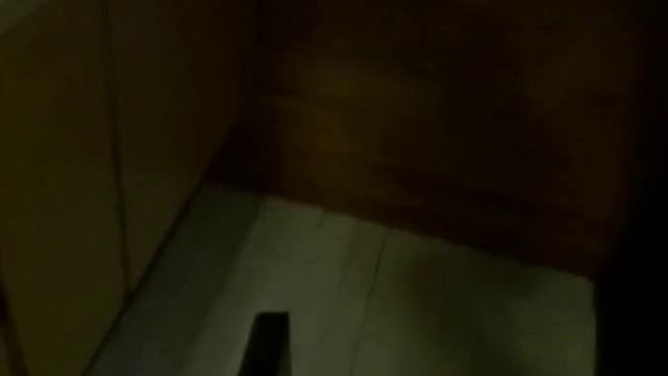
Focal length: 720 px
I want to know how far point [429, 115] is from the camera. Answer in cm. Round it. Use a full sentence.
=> Point [429, 115] lies at roughly 143cm from the camera.
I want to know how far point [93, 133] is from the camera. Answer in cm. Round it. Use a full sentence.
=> Point [93, 133] lies at roughly 82cm from the camera.
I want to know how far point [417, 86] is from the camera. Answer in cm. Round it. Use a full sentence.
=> Point [417, 86] lies at roughly 140cm from the camera.
